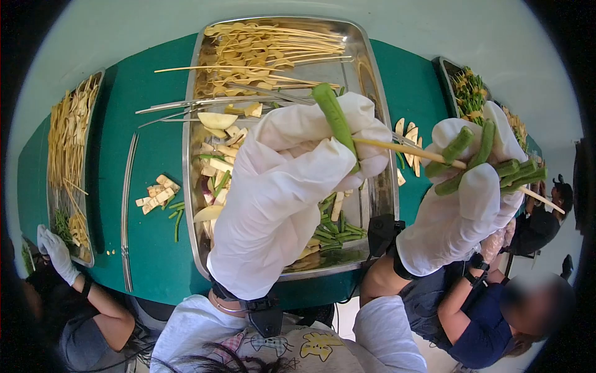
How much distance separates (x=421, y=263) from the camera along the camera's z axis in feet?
0.47

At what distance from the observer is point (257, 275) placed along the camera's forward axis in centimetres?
12.6

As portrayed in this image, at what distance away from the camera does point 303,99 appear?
0.950 feet

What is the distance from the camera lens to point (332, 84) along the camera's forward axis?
12.81 inches

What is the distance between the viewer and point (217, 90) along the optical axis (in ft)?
0.94

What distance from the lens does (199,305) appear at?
0.717ft

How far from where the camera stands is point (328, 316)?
17.65 inches
